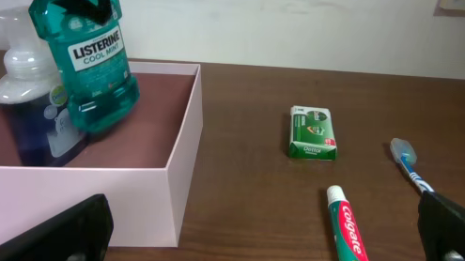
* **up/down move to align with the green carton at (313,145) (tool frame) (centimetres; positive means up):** -13
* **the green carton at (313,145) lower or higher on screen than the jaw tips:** higher
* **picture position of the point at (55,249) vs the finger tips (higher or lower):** lower
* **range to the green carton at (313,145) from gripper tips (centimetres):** 28
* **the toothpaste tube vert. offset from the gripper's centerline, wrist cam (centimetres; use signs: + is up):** -15
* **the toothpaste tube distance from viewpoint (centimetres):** 26
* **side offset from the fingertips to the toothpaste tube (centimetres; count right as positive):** 8
